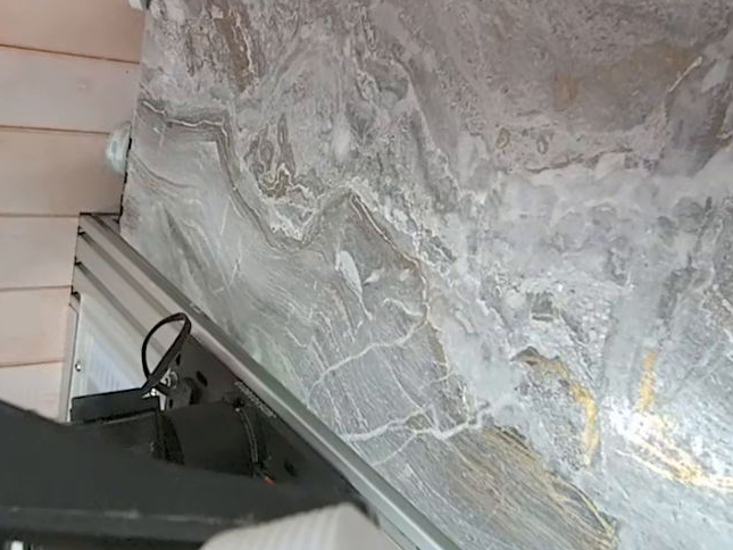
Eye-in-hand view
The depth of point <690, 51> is 11.7 in.
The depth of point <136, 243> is 25.1 in.
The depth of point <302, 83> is 18.3 in.
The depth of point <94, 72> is 26.1 in.
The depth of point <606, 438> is 13.0 in.
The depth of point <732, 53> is 11.3 in.
